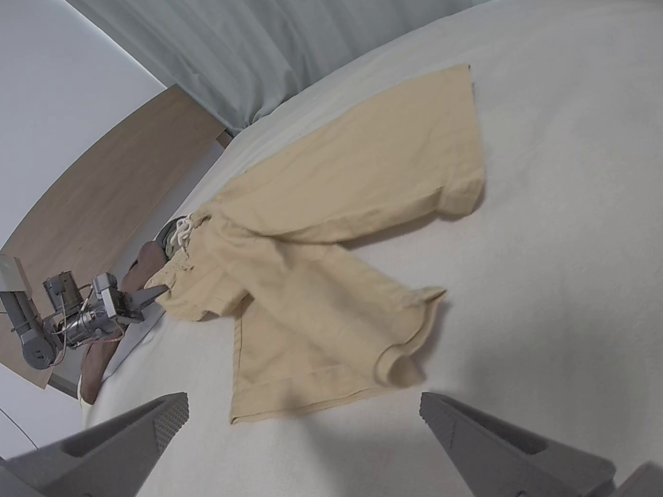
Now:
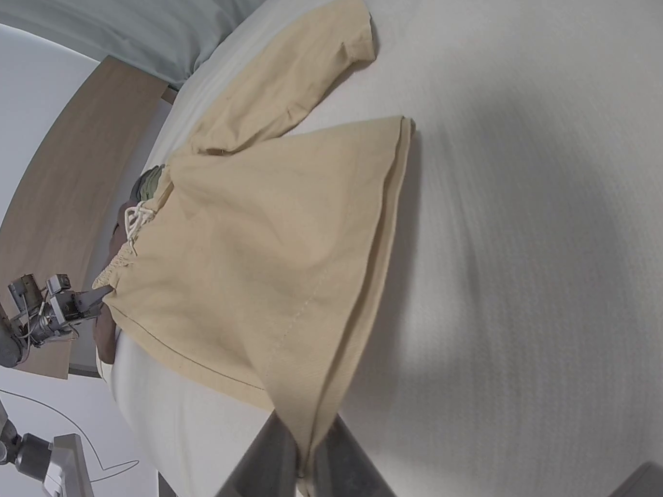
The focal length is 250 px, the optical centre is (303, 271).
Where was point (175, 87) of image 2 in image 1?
[231, 133]
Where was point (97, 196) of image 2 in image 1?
[128, 219]
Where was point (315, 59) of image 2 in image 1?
[396, 173]
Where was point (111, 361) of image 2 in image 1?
[92, 400]
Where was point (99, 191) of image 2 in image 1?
[132, 214]
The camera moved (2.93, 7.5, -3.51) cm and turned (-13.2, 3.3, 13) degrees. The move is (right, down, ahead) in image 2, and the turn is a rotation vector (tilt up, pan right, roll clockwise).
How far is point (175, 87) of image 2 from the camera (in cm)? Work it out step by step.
Same point in image 1: (231, 133)
Lens distortion: too large to triangulate
Depth ≈ 110.1 cm
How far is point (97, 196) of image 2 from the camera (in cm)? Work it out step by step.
Same point in image 1: (128, 219)
Lens distortion: too large to triangulate
Depth ≈ 82.6 cm
